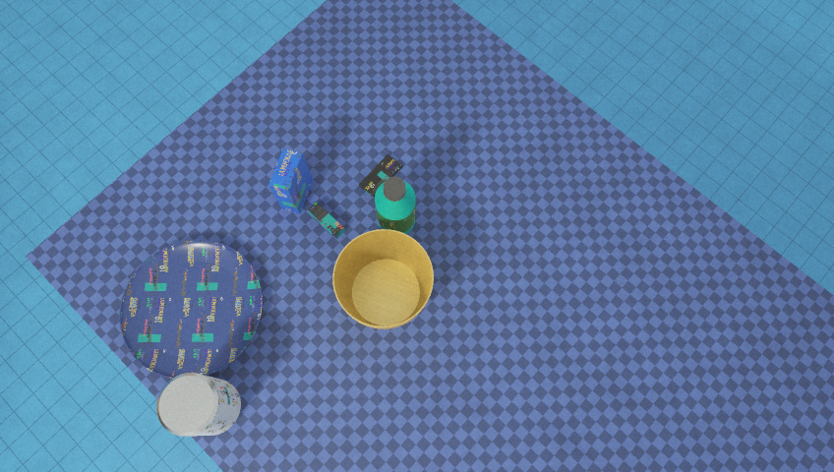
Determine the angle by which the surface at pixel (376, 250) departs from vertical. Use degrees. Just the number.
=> 12
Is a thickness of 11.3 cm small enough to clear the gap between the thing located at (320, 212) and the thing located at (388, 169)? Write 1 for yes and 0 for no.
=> 0
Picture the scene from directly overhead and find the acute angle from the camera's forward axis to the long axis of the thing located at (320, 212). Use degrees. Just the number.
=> 49
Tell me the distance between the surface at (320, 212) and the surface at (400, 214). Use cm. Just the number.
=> 14.4
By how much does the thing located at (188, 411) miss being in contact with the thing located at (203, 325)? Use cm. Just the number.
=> 0.5
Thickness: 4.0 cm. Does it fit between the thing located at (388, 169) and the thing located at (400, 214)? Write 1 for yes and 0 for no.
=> 0
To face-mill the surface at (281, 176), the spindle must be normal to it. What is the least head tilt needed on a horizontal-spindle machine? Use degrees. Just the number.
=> 90
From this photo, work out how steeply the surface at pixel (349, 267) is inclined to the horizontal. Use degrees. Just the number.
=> 78
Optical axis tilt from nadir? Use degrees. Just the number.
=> 18
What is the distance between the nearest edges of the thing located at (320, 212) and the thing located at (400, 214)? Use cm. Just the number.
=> 5.1
